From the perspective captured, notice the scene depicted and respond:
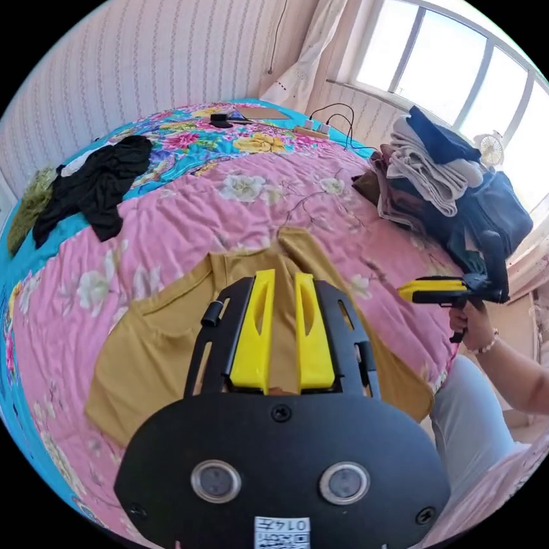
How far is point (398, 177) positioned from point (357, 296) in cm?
34.7

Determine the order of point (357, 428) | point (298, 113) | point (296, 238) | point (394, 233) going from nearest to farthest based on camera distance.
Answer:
1. point (357, 428)
2. point (296, 238)
3. point (394, 233)
4. point (298, 113)

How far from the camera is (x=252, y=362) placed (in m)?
0.068

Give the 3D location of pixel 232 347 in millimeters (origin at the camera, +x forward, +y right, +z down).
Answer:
(73, -18, 31)

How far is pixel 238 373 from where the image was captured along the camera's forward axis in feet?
0.211

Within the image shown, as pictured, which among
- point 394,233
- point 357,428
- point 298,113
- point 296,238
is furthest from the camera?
point 298,113

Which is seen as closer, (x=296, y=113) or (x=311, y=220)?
(x=311, y=220)

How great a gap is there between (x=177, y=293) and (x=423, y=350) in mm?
508

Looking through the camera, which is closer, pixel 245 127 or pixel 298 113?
pixel 245 127

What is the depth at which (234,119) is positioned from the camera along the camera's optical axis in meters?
0.775

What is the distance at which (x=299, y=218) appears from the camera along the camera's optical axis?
419mm

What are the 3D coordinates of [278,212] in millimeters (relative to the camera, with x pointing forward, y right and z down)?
(419, 7, -146)

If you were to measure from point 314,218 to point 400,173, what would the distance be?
10.90 inches

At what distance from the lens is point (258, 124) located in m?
0.770

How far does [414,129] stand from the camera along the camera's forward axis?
29.5 cm

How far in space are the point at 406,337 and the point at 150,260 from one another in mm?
543

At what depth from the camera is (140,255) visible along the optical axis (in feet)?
1.035

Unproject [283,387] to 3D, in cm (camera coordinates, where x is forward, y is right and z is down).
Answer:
(24.5, 1.2, 17.1)

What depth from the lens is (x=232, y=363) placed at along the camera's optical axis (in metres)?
0.068

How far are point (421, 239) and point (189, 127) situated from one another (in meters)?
1.148

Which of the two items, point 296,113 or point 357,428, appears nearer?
point 357,428

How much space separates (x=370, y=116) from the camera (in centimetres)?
105.4

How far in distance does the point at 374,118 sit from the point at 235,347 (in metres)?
1.877
